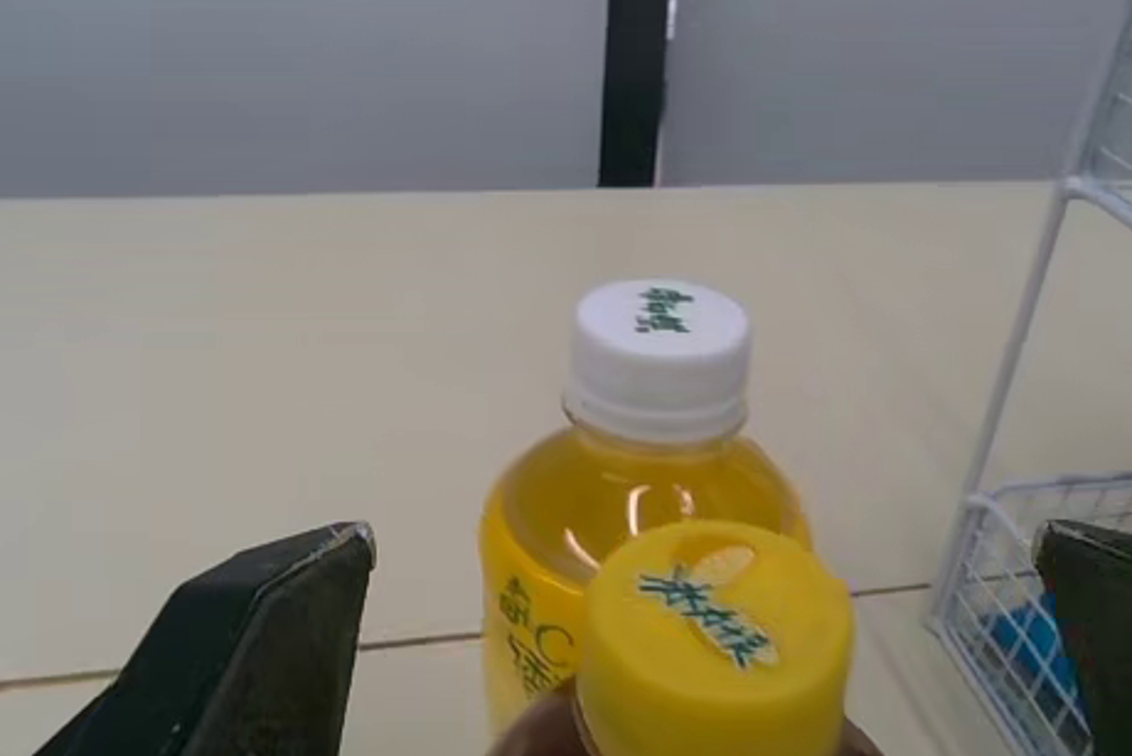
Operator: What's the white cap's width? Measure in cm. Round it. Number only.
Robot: 3
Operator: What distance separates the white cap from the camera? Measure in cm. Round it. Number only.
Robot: 15
